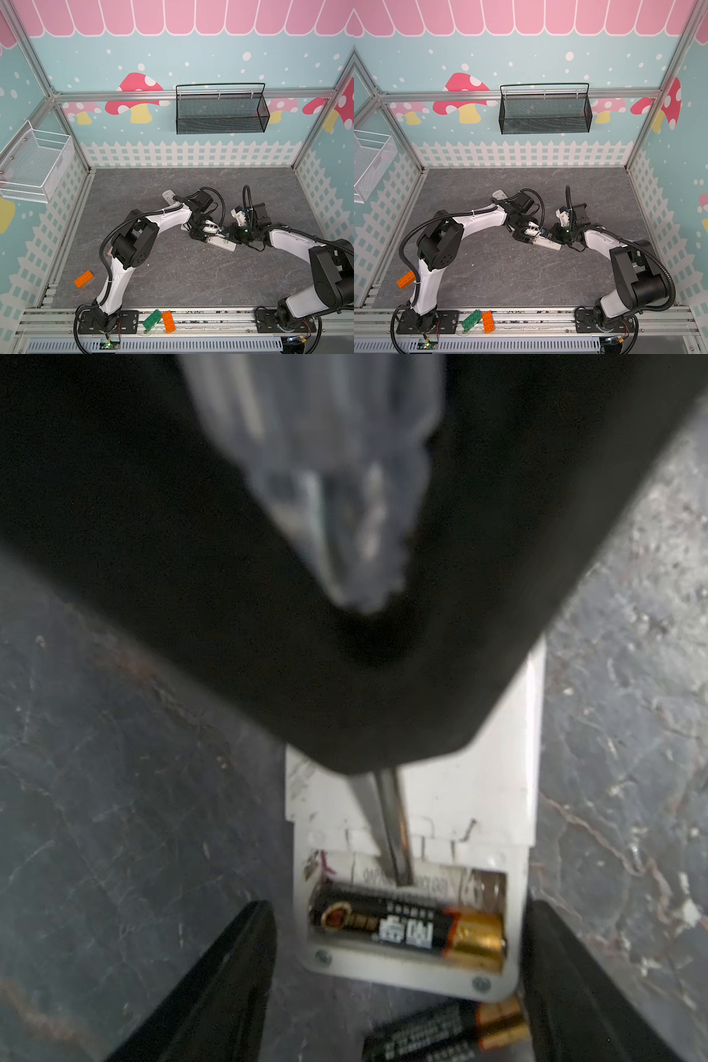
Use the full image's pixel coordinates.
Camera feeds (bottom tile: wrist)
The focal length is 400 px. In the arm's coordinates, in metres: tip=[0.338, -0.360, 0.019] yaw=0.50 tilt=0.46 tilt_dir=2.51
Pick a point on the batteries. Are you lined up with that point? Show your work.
Batteries: at (408, 931)
Spot straight below the gripper: (389, 928)
Offset right in the picture ~ 0.005 m
Offset up in the picture ~ 0.003 m
Picture right, in the arm's axes = (cos(yaw), sin(yaw)) = (cos(0.50), sin(0.50)) = (0.878, 0.479)
Picture up, in the arm's axes = (-sin(yaw), cos(yaw)) = (-0.479, 0.878)
Move = offset right * picture right + offset up * picture up = 0.005 * (0.878, 0.479) + 0.003 * (-0.479, 0.878) = (0.003, 0.005) m
New position = tip + move = (0.338, -0.360) + (0.003, 0.005) = (0.341, -0.355) m
Length of the move = sqrt(0.003**2 + 0.005**2) = 0.006 m
Lined up (within 0.02 m)? 0.006 < 0.02, so yes
